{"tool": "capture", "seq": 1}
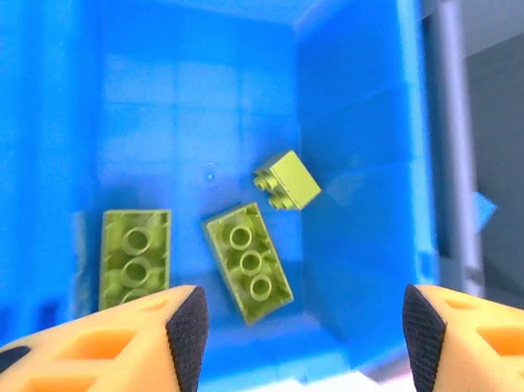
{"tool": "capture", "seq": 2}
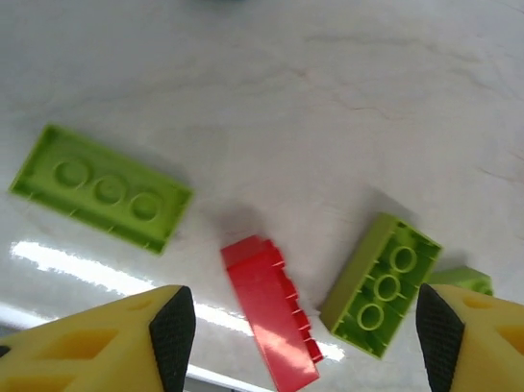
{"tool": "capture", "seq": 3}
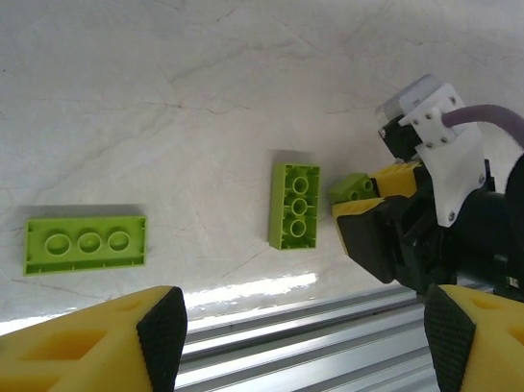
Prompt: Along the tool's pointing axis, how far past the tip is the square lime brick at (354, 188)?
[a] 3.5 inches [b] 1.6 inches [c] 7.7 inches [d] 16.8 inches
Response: c

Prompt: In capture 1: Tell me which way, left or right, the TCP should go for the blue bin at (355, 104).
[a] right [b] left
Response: a

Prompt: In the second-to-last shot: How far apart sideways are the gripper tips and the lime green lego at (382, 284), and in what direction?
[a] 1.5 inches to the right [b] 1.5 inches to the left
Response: a

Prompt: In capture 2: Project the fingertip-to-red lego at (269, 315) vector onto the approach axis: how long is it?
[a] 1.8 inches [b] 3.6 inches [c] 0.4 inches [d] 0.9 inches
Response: a

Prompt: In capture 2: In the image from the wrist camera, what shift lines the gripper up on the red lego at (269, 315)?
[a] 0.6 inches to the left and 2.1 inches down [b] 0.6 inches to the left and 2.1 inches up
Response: a

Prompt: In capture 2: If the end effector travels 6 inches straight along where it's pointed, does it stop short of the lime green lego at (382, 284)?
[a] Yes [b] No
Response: b

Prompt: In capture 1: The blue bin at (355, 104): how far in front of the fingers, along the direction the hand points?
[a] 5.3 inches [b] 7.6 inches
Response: a

